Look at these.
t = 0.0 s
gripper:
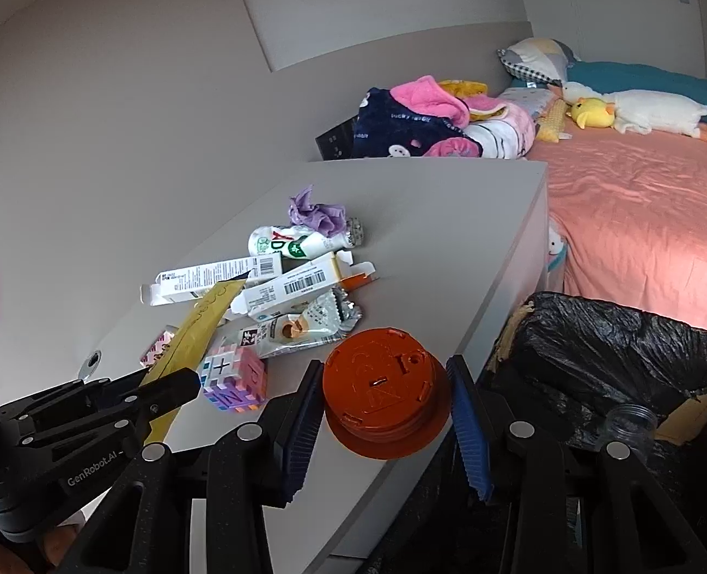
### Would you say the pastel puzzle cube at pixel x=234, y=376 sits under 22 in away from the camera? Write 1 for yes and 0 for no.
1

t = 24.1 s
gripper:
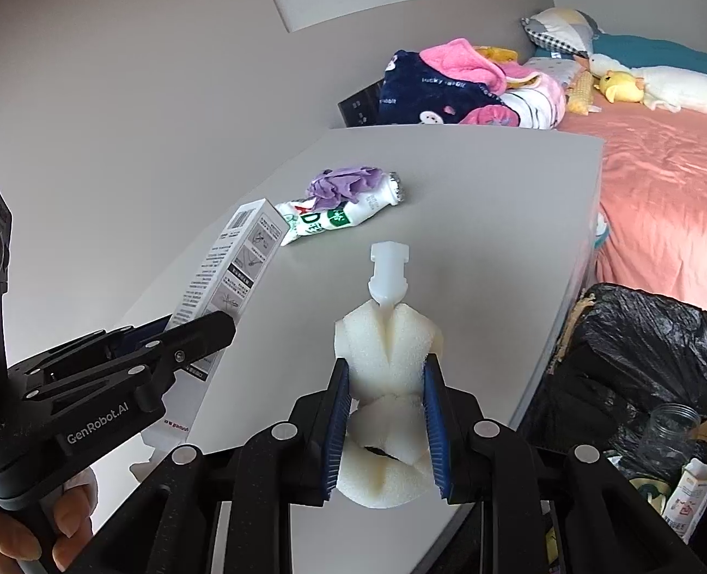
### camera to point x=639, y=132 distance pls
about 27.8 in

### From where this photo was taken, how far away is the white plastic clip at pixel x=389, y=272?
about 5.9 in

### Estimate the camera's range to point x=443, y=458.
about 2.7 in

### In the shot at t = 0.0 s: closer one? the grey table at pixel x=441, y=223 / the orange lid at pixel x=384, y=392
the orange lid

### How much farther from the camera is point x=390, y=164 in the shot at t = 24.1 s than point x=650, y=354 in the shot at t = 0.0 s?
6.1 in

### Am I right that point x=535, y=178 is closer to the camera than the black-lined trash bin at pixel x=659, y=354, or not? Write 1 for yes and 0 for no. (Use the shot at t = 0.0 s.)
0

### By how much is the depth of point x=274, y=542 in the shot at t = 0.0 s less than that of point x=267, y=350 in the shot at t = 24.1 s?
4.0 in

